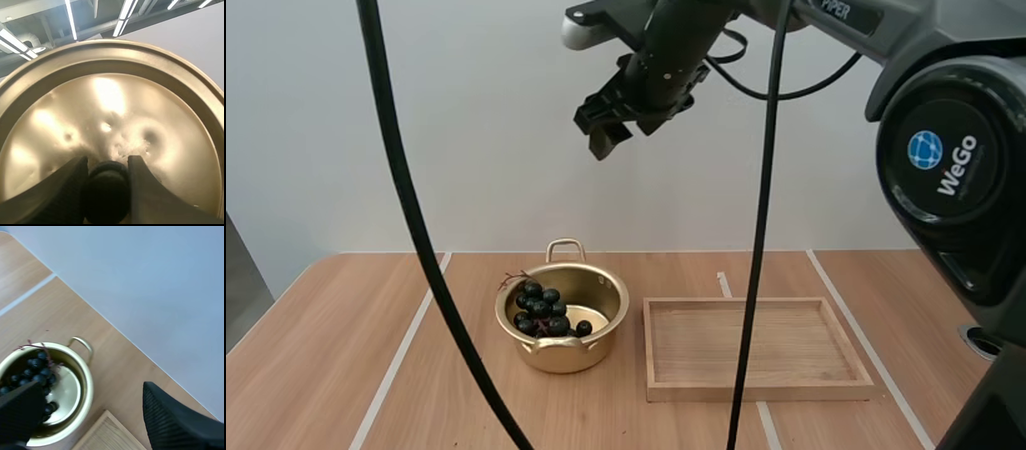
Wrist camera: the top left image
camera-to-spot at (2,8) distance (centimeters) ... 279
camera-to-spot at (200,15) distance (centimeters) ... 45
camera-to-spot at (86,205) distance (centimeters) ... 12
camera-to-spot at (100,203) distance (centimeters) ... 12
camera-to-spot at (69,33) distance (centimeters) ... 348
camera-to-spot at (154,8) distance (centimeters) ... 353
line length the spot at (2,8) to the spot at (12,3) (centimeters) ... 14
the spot at (12,3) observed depth (centimeters) ... 276
